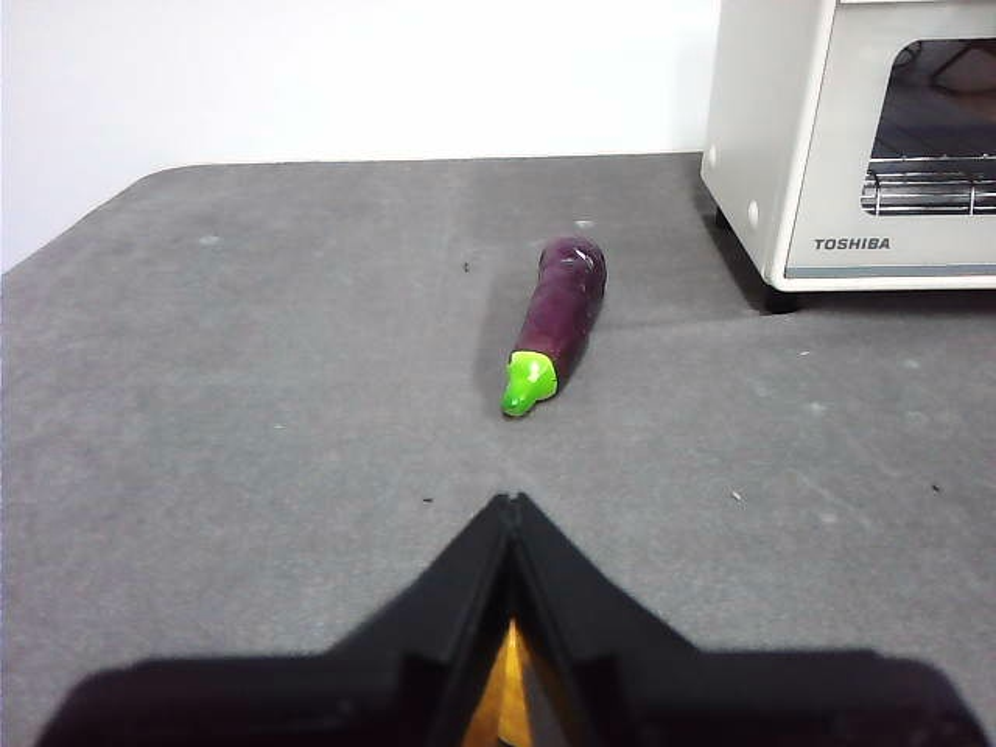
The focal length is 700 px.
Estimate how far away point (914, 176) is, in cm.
37.7
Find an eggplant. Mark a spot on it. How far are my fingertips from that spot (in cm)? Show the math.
Where the fingertips would meet: at (515, 544), depth ~ 12.3 cm
Eggplant: at (559, 316), depth ~ 38.7 cm
Forward = object depth - fingertip depth = 38.7 - 12.3 = 26.4 cm
Right of the fingertips ~ 2.6 cm
Down from the fingertips ~ -6.1 cm
Distance = sqrt(forward**2 + right**2 + down**2) = sqrt(26.4**2 + 2.6**2 + (-6.1)**2) = 27.2 cm
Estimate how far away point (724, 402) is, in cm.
36.4
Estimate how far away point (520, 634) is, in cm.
11.0
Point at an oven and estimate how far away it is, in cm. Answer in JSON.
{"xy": [872, 140], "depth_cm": 36.5}
